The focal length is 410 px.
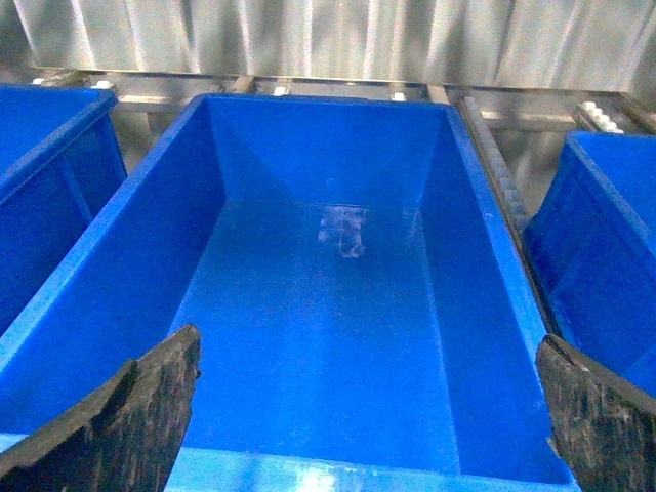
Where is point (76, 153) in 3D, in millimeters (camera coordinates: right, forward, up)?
(-300, 485, 119)

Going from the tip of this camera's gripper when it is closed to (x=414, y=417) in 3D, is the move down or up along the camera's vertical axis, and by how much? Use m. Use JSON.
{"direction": "down", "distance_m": 0.143}

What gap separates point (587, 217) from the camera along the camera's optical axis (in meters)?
0.44

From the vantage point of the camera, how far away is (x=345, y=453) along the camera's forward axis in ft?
1.24

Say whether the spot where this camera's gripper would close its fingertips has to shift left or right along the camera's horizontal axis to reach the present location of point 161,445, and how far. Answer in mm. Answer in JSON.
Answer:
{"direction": "left", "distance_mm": 43}

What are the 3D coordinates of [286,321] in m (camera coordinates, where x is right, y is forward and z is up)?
(-0.049, 0.495, -0.083)

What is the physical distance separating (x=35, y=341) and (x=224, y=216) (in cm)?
40.4

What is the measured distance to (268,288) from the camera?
53.5cm

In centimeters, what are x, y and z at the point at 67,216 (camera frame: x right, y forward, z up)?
(-30.0, 46.8, 4.1)

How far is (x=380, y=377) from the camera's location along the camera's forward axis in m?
0.44

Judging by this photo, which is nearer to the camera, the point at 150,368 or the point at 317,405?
the point at 150,368

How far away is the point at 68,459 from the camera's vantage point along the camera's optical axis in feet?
0.20

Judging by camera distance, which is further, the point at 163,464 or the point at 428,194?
the point at 428,194

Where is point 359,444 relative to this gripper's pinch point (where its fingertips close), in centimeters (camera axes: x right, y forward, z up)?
(2.1, 28.4, -16.0)

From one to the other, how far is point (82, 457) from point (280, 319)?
0.44 m

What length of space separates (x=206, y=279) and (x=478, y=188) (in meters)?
0.35

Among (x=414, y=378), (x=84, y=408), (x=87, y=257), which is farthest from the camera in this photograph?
(x=414, y=378)

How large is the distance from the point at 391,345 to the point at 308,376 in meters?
0.10

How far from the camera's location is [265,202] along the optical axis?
68.1 centimetres

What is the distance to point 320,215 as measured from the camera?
65.7 centimetres

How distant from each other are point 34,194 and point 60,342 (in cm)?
21.0

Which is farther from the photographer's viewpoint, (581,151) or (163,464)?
(581,151)

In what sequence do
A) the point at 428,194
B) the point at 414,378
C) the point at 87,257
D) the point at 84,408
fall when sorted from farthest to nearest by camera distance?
1. the point at 428,194
2. the point at 414,378
3. the point at 87,257
4. the point at 84,408

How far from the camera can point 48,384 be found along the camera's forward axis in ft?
0.91

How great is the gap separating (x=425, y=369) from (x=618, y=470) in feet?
1.26

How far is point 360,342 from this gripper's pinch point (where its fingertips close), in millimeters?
382

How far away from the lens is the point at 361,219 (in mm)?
649
